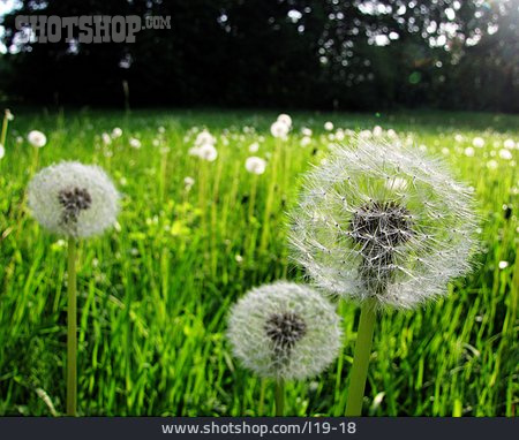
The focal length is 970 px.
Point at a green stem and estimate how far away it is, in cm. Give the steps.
Location: (72, 334)
Edge pixels: (72, 237), (72, 415)
Span in pixels = 415 - 237 = 178 px
Real span ≈ 8.5 cm
Distance from the camera = focal length · real span / span in pixels = 970 · 8.5 / 178 = 46.3 cm
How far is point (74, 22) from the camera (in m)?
0.60
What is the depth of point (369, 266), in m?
0.36
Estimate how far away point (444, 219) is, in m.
0.38
